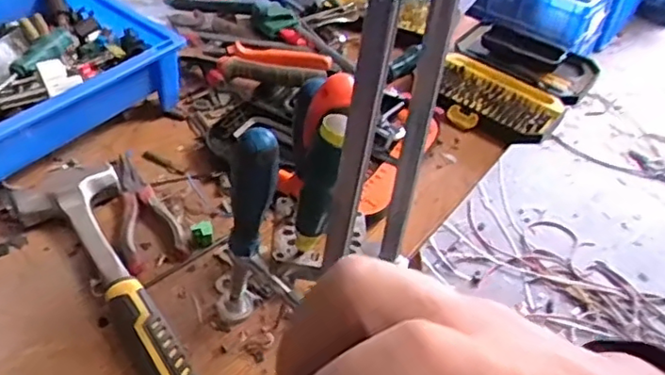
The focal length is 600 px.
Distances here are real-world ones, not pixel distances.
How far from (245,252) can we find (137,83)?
0.27 m

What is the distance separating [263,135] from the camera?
0.40 meters

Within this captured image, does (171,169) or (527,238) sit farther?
(527,238)

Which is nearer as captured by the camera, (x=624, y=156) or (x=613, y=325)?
(x=613, y=325)

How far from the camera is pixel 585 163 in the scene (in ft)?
5.53

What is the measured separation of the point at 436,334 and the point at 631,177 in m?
1.69

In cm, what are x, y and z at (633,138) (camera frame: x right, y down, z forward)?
(86.9, -14.0, 174.6)

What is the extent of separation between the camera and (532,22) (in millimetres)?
1945

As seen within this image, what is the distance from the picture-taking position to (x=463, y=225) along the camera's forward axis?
151.6cm

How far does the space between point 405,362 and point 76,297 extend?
0.45 metres

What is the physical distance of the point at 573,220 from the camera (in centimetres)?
148.4

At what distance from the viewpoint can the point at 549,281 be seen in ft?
4.58

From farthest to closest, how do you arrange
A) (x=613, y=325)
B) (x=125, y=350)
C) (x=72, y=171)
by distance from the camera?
1. (x=613, y=325)
2. (x=72, y=171)
3. (x=125, y=350)

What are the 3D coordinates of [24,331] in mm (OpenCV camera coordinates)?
(-242, 113, 476)

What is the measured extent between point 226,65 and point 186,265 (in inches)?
10.26

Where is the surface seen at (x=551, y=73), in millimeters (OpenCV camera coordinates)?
(278, -144, 767)

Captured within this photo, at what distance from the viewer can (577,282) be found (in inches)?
54.69

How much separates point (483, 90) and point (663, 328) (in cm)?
87.6

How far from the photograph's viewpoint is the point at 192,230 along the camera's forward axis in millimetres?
559

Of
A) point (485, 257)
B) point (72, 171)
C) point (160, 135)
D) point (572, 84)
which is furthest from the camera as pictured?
point (485, 257)

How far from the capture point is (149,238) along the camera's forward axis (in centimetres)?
54.9

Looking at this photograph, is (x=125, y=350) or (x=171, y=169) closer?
(x=125, y=350)

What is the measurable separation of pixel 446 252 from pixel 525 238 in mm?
205
